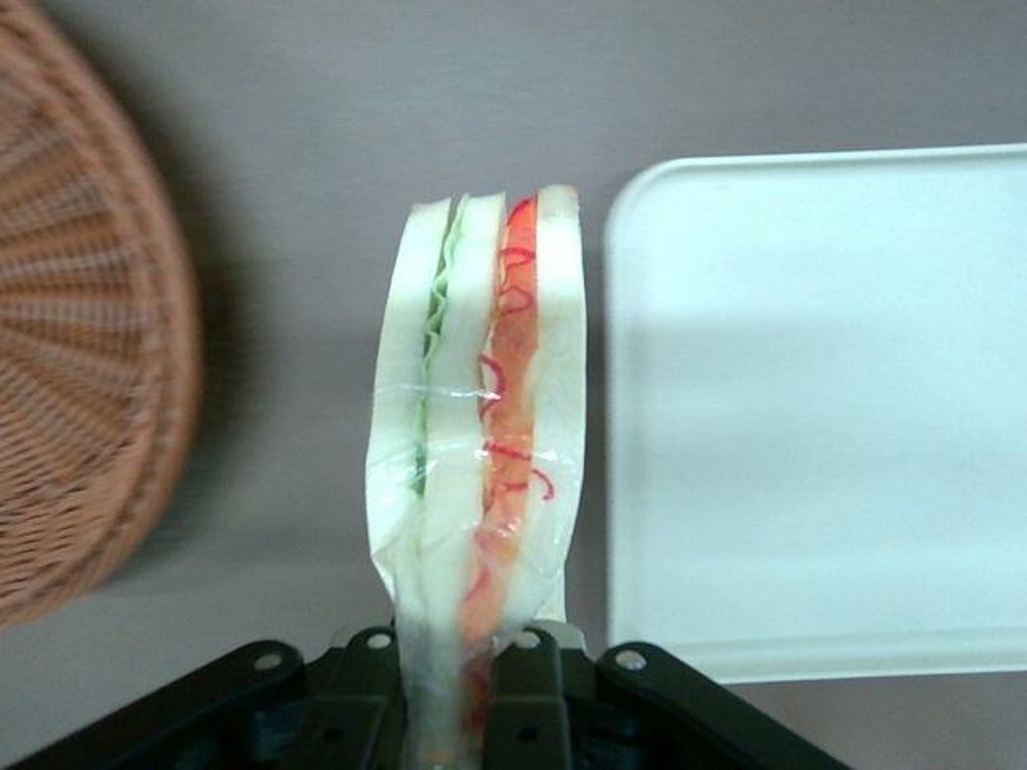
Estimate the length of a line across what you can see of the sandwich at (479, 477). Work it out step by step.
Actual span ≈ 4.6 cm
Edge pixels: (366, 476), (581, 479)
Span in pixels = sqrt((581 - 366)^2 + (479 - 476)^2) = 215 px
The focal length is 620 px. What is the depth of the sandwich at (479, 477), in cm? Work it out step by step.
Depth = focal length * actual span / span in pixels = 620 * 4.6 / 215 = 13.3 cm
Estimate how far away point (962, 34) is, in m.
0.260
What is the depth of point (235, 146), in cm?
27.0
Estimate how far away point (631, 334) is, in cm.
29.1
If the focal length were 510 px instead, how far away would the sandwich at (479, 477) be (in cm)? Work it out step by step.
Depth = focal length * actual span / span in pixels = 510 * 4.6 / 215 = 10.9 cm
